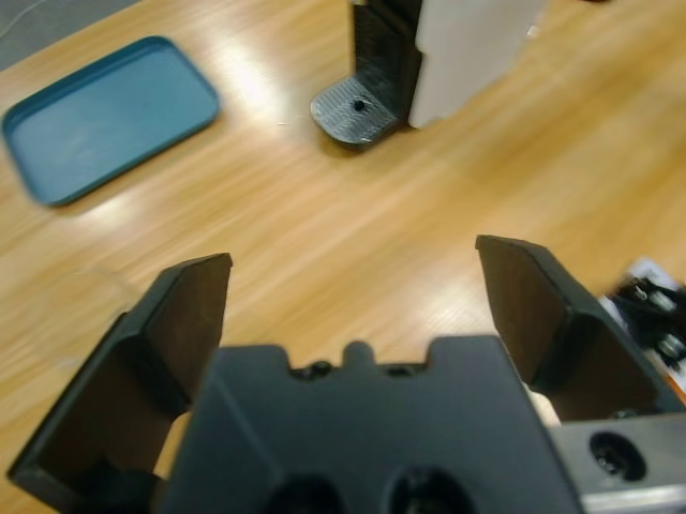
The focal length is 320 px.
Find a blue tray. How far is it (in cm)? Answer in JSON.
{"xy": [107, 111], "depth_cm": 38.1}
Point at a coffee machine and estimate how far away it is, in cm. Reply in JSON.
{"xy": [450, 54], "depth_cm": 30.9}
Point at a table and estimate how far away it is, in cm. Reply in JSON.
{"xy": [355, 225], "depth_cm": 35.0}
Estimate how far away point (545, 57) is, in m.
0.438
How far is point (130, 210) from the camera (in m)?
0.345
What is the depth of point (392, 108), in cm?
36.0
